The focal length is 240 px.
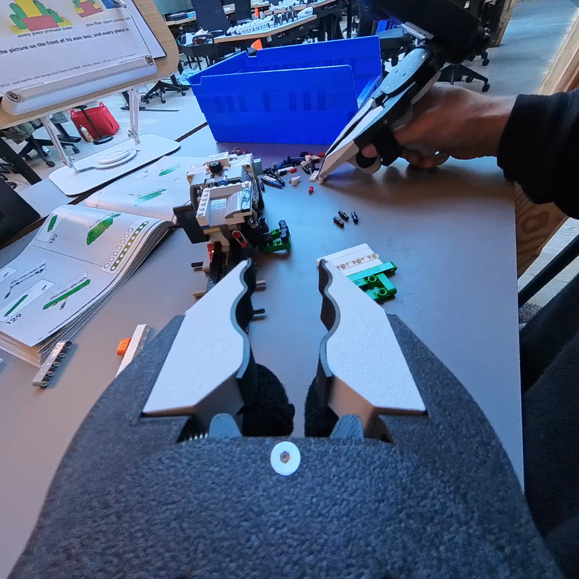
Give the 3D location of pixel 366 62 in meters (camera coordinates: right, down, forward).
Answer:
(0.145, -0.426, 0.457)

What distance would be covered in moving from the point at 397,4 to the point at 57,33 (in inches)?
17.13

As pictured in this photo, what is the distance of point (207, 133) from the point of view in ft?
1.75

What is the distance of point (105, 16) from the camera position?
35.8cm

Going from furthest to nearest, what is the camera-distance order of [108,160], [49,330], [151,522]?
[108,160], [49,330], [151,522]

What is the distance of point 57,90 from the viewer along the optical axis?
0.32m

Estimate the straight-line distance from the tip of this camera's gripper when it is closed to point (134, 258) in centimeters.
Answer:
20.8

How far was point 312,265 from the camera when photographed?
0.24 meters

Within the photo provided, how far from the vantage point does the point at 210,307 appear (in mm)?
98

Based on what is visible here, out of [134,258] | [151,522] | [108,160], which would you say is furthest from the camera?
[108,160]

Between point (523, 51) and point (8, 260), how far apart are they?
5.32 m

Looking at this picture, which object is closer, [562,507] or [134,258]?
[562,507]

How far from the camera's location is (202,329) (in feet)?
0.29

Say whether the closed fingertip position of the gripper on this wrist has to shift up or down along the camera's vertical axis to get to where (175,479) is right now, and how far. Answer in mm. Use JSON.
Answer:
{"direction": "down", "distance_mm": 51}

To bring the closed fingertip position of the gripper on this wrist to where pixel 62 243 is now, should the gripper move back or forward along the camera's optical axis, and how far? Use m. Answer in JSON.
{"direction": "forward", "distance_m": 0.150}

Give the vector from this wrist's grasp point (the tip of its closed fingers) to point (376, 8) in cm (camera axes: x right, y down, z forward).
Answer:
(7.9, -24.3, 7.0)

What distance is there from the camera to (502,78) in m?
2.64

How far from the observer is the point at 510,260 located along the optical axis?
0.708ft

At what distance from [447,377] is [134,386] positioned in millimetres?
89

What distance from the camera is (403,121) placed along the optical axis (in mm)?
270

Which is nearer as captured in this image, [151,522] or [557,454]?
[151,522]

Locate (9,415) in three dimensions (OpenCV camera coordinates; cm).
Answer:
(-21.2, 9.5, 18.4)

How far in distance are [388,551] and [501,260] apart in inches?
10.11

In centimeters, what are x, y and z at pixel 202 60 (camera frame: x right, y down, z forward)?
(-116.9, -307.2, 325.3)

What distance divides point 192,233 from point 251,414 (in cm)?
16.2

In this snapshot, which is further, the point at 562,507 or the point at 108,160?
the point at 108,160

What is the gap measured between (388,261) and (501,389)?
121mm
